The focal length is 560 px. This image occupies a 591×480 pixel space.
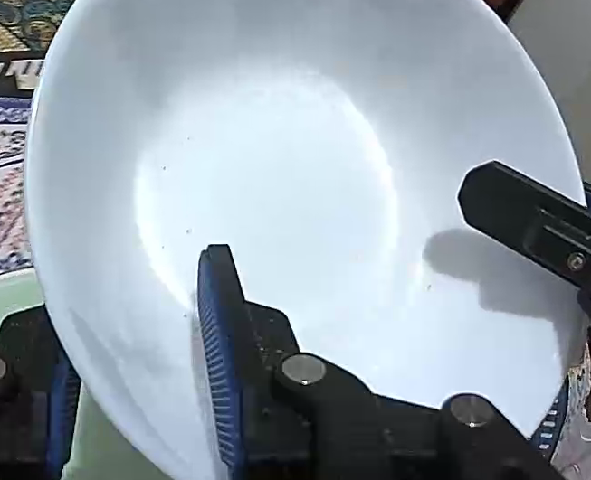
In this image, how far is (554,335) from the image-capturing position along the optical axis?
141mm

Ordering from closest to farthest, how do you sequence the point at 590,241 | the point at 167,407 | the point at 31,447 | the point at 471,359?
1. the point at 31,447
2. the point at 167,407
3. the point at 590,241
4. the point at 471,359

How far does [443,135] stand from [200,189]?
0.08 metres

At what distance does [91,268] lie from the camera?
0.333ft

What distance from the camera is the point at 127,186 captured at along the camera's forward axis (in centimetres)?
12.6

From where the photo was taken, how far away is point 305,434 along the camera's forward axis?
0.255 feet

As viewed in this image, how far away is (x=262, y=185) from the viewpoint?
151 mm

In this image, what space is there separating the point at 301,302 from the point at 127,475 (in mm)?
142

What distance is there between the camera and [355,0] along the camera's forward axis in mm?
146

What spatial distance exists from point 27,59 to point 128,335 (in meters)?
0.29

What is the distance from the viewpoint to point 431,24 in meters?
0.15

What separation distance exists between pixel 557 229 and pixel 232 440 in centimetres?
9.7

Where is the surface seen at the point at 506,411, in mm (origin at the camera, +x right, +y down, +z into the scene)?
(55, 45, 131)

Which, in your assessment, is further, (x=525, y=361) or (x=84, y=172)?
(x=525, y=361)

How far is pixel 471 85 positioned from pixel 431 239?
4.7cm

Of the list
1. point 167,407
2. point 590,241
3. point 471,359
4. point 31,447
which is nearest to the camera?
point 31,447

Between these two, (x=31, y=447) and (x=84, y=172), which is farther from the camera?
(x=84, y=172)

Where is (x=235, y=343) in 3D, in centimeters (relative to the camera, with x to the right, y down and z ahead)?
(-0.9, 1.7, 9.2)

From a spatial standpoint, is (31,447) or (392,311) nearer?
(31,447)

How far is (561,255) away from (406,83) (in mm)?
70

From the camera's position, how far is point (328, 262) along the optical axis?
0.16 meters

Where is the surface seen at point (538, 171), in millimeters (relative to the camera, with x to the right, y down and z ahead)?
(73, -16, 154)

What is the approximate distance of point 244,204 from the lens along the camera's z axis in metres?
0.15
